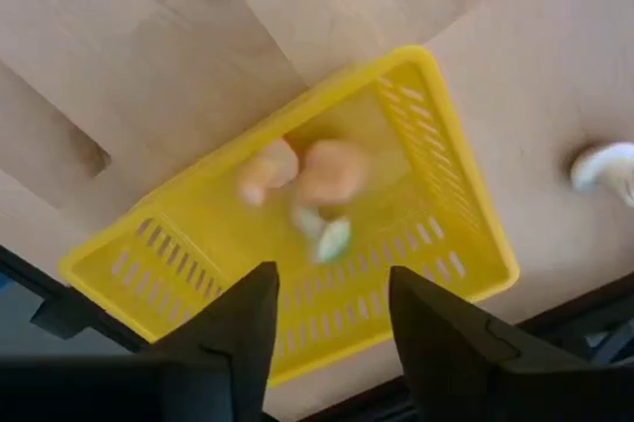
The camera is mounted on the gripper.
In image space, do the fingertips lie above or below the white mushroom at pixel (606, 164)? below
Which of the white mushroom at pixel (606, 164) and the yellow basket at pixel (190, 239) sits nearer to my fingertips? yellow basket
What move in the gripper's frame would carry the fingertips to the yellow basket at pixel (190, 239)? left by 7.0 cm, down by 2.8 cm and forward by 8.9 cm
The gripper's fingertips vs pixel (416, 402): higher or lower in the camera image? higher
